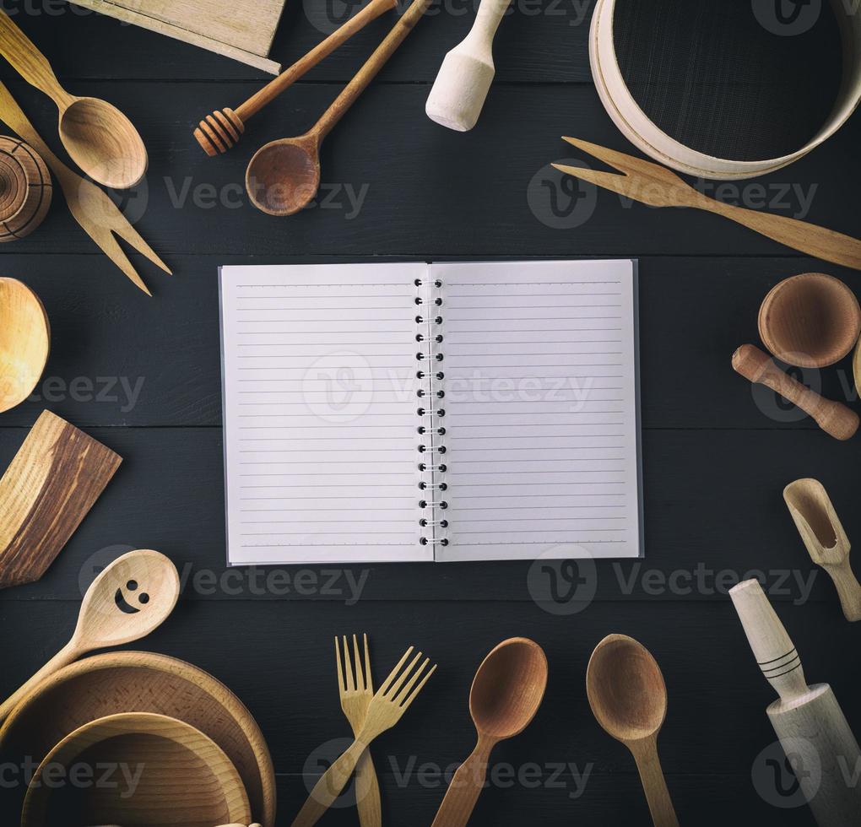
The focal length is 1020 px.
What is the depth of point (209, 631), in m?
0.722
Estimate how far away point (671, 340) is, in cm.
72.5
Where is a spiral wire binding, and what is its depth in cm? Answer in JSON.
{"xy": [430, 413], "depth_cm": 72.1}
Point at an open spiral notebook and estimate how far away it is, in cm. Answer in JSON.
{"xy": [430, 412], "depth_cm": 72.1}
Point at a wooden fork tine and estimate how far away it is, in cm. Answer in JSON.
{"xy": [599, 178], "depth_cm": 71.9}
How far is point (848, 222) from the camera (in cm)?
72.1
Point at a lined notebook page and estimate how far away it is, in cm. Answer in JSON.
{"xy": [540, 410], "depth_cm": 72.1}
